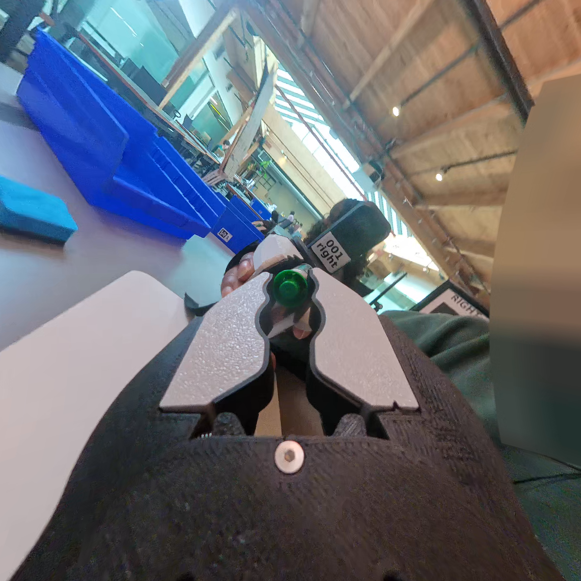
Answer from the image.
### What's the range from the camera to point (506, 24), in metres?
Depth: 2.068 m.

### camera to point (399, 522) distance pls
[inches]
Maybe 1.6 in.

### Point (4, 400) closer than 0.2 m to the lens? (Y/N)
Y

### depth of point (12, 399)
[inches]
It's 5.0 in away.

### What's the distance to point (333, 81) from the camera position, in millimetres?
Around 4373 mm.

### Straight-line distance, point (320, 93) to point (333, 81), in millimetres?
Around 278 mm, point to point.

